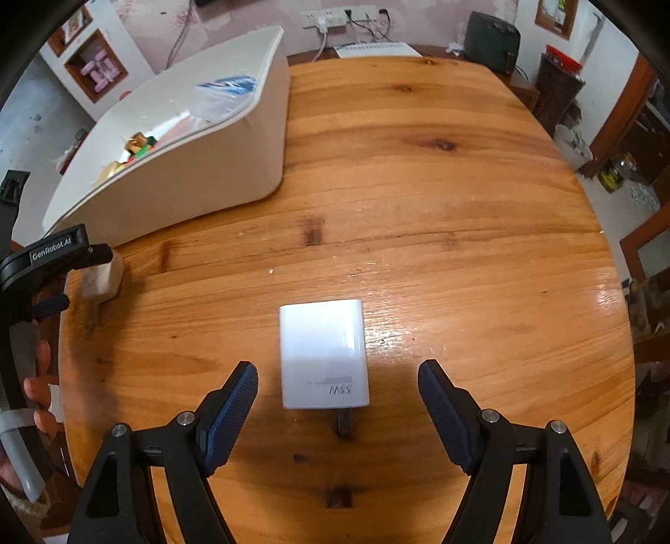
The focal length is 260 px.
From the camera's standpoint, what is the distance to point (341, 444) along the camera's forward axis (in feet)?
0.430

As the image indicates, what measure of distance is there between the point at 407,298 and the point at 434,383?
67mm

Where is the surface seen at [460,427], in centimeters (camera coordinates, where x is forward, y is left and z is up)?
(6.8, -3.9, -4.2)

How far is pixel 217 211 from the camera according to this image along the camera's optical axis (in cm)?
18.6

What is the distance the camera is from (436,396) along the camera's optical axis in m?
0.089

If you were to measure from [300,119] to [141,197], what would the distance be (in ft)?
0.533

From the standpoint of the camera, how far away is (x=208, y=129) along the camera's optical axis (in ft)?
0.337

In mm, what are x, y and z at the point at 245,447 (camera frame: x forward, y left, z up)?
(135, 59, -96)

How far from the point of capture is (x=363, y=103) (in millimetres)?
207

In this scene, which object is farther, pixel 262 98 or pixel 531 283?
pixel 531 283

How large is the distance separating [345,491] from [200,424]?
10.5 centimetres

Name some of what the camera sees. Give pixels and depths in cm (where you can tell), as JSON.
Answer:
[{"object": "bin", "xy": [201, 180], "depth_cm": 14.1}, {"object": "white charger block", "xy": [323, 354], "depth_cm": 12.2}, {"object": "cream box", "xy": [103, 278]}, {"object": "dark appliance", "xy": [492, 42]}]

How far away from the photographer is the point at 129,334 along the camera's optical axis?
16.7 cm

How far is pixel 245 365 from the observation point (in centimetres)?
10.3

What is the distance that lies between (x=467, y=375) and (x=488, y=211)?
117 mm

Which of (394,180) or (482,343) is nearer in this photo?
(482,343)

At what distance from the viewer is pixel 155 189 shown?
13.4cm

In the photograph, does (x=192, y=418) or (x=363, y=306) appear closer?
(x=192, y=418)
